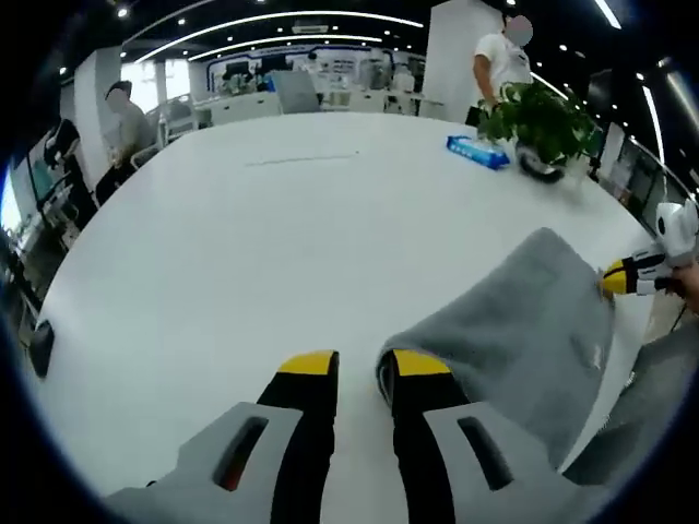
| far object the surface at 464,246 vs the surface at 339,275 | surface at 464,246 |
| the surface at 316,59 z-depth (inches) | 149 |
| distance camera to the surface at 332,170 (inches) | 15 |
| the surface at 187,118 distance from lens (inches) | 62 |
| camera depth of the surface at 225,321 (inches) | 7 |
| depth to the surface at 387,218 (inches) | 11 |
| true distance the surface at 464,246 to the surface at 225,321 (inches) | 10 |
